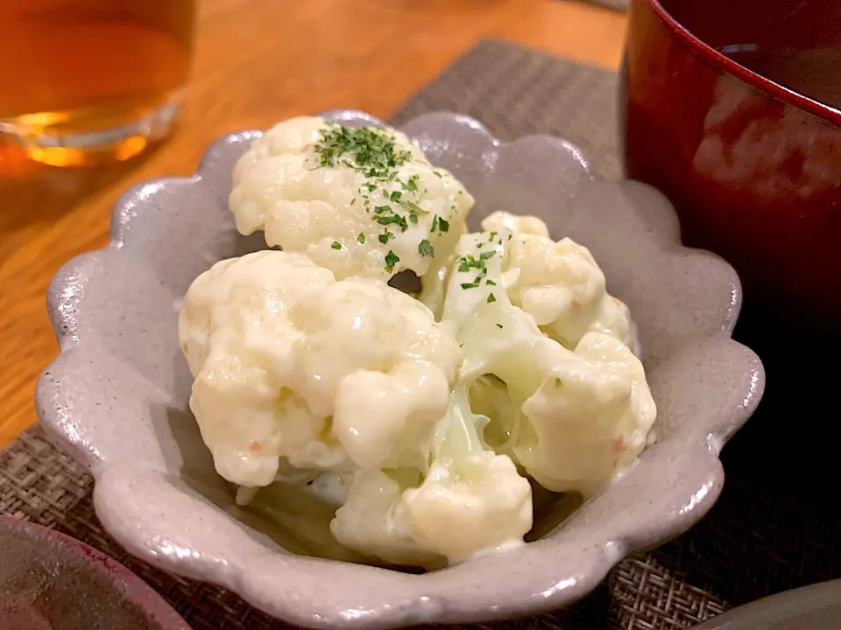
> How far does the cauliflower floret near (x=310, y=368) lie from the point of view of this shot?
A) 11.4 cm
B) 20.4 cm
B
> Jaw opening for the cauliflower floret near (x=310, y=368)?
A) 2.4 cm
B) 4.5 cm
B
